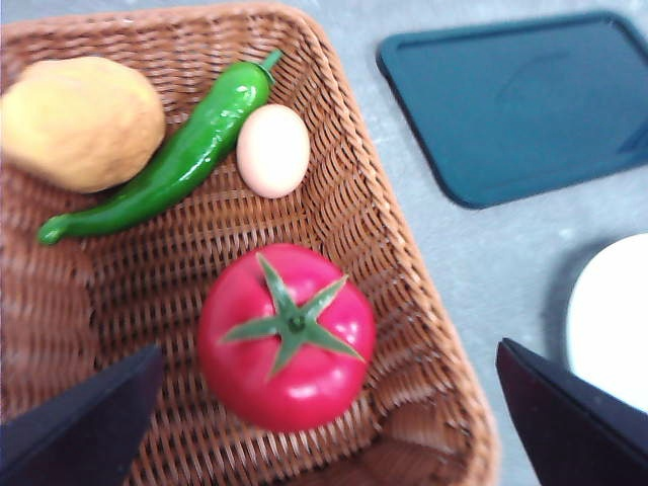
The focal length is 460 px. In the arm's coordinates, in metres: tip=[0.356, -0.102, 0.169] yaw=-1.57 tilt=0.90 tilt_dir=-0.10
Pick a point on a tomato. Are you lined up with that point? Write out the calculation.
Tomato: pixel (285, 353)
Spot straight below the gripper: (311, 409)
Error right in the picture ≈ -0.013 m
Error up in the picture ≈ 0.019 m
Picture right, in the arm's axes = (cos(yaw), sin(yaw)) = (cos(-1.57), sin(-1.57)) = (0.001, -1.000)
Picture up, in the arm's axes = (-sin(yaw), cos(yaw)) = (1.000, 0.001)
Move = error right × picture right + error up × picture up = -0.013 × (0.001, -1.000) + 0.019 × (1.000, 0.001) = (0.019, 0.013) m
Goal = tip + move = (0.356, -0.102) + (0.019, 0.013) = (0.375, -0.089) m
Distance to move = √(0.019² + 0.013²) = 0.023 m
Lined up (within 0.02 m)? 0.023 ≥ 0.02, so no
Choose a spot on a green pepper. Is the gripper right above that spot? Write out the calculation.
Green pepper: pixel (206, 139)
Spot straight below the gripper: (311, 409)
Error right in the picture ≈ -0.066 m
Error up in the picture ≈ 0.158 m
Picture right, in the arm's axes = (cos(yaw), sin(yaw)) = (cos(-1.57), sin(-1.57)) = (0.001, -1.000)
Picture up, in the arm's axes = (-sin(yaw), cos(yaw)) = (1.000, 0.001)
Move = error right × picture right + error up × picture up = -0.066 × (0.001, -1.000) + 0.158 × (1.000, 0.001) = (0.158, 0.066) m
Goal = tip + move = (0.356, -0.102) + (0.158, 0.066) = (0.514, -0.036) m
Distance to move = √(0.158² + 0.066²) = 0.171 m
Lined up (within 0.02 m)? 0.171 ≥ 0.02, so no
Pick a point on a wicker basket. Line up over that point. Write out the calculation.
Wicker basket: pixel (86, 301)
Spot straight below the gripper: (311, 409)
Error right in the picture ≈ -0.117 m
Error up in the picture ≈ 0.061 m
Picture right, in the arm's axes = (cos(yaw), sin(yaw)) = (cos(-1.57), sin(-1.57)) = (0.001, -1.000)
Picture up, in the arm's axes = (-sin(yaw), cos(yaw)) = (1.000, 0.001)
Move = error right × picture right + error up × picture up = -0.117 × (0.001, -1.000) + 0.061 × (1.000, 0.001) = (0.061, 0.117) m
Goal = tip + move = (0.356, -0.102) + (0.061, 0.117) = (0.417, 0.015) m
Distance to move = √(0.061² + 0.117²) = 0.132 m
Lined up before the move (within 0.02 m)? 0.132 ≥ 0.02, so no
